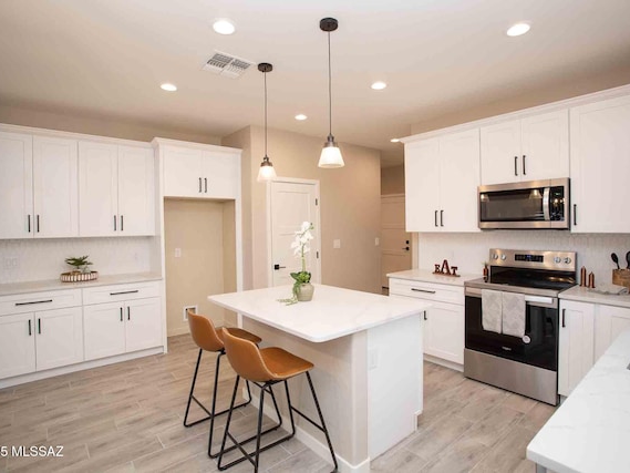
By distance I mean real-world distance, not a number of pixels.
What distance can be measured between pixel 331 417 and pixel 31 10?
3.04 metres

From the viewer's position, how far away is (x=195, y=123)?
452 cm

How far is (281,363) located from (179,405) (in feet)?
4.66

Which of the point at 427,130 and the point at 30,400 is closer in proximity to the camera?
the point at 30,400

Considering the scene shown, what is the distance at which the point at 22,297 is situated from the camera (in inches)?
137

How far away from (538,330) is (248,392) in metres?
2.44

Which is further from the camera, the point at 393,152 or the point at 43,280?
the point at 393,152

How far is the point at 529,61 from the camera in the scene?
281 cm

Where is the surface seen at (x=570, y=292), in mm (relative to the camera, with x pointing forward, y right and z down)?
(2814, 2034, 449)

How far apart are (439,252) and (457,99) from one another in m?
1.70

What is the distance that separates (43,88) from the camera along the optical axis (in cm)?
332

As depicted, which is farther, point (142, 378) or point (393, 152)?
point (393, 152)

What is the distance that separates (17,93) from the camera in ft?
11.3

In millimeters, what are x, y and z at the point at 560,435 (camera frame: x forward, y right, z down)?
(979, 680, 550)

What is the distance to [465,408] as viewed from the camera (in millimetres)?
2832

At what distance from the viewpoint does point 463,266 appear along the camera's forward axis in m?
4.00

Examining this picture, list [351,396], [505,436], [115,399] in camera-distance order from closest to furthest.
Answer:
[351,396]
[505,436]
[115,399]

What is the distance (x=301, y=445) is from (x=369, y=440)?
1.63ft

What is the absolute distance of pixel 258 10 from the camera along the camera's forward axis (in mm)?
2161

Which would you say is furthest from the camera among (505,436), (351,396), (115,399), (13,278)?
(13,278)

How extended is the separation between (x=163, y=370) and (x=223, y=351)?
1.70 meters

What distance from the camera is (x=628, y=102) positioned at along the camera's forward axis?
2604mm

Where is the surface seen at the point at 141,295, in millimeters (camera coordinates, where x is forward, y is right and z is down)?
(4106, -1968, 666)
